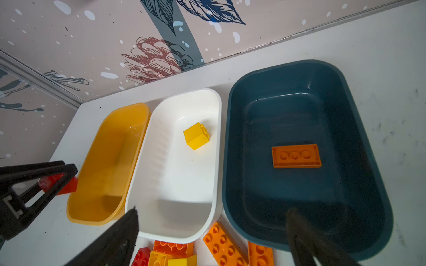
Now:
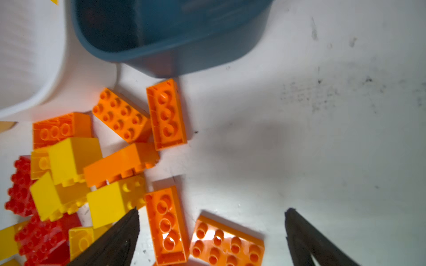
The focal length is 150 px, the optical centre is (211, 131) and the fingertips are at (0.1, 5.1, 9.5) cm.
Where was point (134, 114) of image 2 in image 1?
[237, 255]
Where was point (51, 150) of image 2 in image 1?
[170, 261]
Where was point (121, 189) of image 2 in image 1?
out of view
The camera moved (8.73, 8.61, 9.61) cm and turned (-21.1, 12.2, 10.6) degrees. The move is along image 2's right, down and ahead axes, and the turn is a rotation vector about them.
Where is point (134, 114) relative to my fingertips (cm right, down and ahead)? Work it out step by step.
In image 1: (237, 255)
Lens distortion: small
Corrected for the turn = (237, 255) rotated by (21.1, -12.2, -10.6) degrees = (216, 177)
Parallax in x = 216 - 134 = 82 px
Pixels from centre = 216 - 211 = 5 px
Depth = (focal length * move right - pixels from centre * move ahead) / parallax = (150 * 8.73 - 5 * 9.61) / 82 = (1309.5 - 48.05) / 82 = 1261.45 / 82 = 15.4 cm
Right of the camera = (x - centre x) * depth / focal length = (134 - 211) * 15.4 / 150 = -7.9 cm
Down from the camera = (y - centre y) * depth / focal length = (114 - 131) * 15.4 / 150 = -1.7 cm
From the fingertips = (right, down, depth) - fingertips = (-7.9, -1.7, 15.4) - (0.1, 5.1, 9.5) = (-8.0, -6.8, 5.9) cm
Would closing now pinch that exact spot? no
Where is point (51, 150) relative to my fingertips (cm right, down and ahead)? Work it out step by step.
In image 1: (170, 261)
Lens distortion: small
Corrected for the turn = (170, 261) rotated by (21.1, -12.2, -10.6) degrees = (163, 196)
Parallax in x = 163 - 51 = 112 px
Pixels from centre = 163 - 211 = -48 px
Depth = (focal length * move right - pixels from centre * move ahead) / parallax = (150 * 8.73 - (-48) * 9.61) / 112 = (1309.5 - (-461.28)) / 112 = 1770.78 / 112 = 15.8 cm
Right of the camera ~ -17.0 cm
Down from the camera ~ 1.9 cm
From the fingertips = (right, down, depth) - fingertips = (-17.0, 1.9, 15.8) - (0.1, 5.1, 9.5) = (-17.1, -3.2, 6.3) cm
Would closing now pinch that exact spot? no
